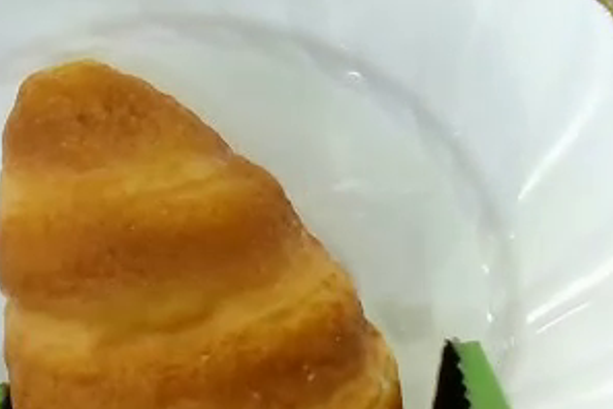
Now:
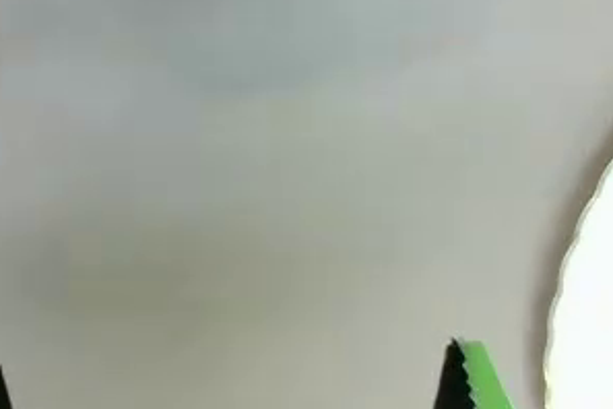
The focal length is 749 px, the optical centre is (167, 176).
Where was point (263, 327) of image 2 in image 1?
out of view
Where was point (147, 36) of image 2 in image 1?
out of view
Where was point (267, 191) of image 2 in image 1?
out of view
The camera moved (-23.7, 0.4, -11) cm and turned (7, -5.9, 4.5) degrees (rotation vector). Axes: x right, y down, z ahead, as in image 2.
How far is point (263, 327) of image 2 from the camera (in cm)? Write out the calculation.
Same point in image 1: out of view, so can't triangulate
Depth ≈ 27.3 cm
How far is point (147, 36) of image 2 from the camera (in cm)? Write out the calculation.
Same point in image 1: out of view, so can't triangulate
Depth ≈ 25.5 cm
